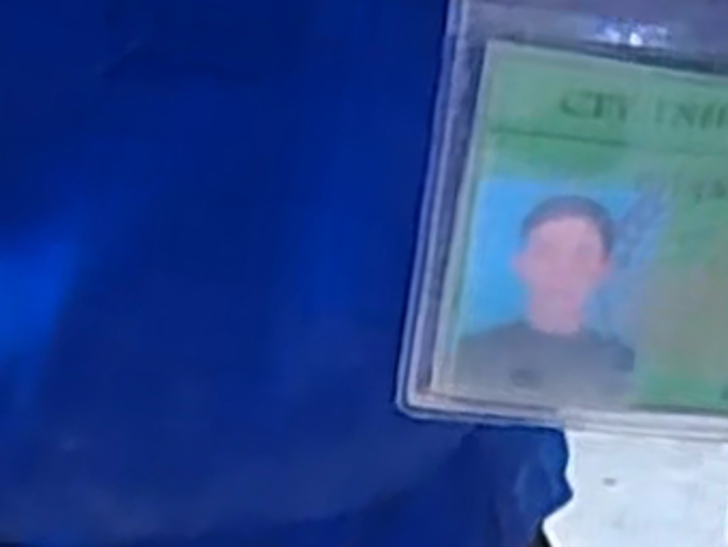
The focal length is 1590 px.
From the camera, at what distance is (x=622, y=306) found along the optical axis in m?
0.235

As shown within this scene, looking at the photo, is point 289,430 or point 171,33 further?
point 289,430

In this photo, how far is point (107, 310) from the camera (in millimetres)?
298

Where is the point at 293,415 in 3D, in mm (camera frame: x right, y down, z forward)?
(-14, 29, 320)

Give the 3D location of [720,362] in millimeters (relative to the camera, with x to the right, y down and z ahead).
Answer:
(55, 13, 240)

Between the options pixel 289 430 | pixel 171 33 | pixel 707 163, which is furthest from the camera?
pixel 289 430

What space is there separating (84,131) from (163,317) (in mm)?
46

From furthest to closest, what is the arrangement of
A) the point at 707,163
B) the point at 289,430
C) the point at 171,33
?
the point at 289,430 → the point at 171,33 → the point at 707,163

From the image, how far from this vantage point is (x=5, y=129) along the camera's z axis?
0.267 meters

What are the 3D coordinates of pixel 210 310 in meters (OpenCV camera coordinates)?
(-0.028, 0.007, 0.299)

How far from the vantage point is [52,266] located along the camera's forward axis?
0.948 ft

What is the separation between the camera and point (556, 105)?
0.223m

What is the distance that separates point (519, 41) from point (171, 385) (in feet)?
0.401

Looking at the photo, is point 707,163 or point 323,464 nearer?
point 707,163

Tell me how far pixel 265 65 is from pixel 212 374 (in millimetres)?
75

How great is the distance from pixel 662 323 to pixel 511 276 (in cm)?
2.4

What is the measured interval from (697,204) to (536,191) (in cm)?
2.3

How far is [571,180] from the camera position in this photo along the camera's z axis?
0.227 meters

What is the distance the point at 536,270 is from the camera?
232 mm

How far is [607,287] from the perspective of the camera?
23.3cm

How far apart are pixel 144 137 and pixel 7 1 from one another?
3.4cm

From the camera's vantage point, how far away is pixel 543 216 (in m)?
0.229

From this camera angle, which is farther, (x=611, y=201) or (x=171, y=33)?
(x=171, y=33)
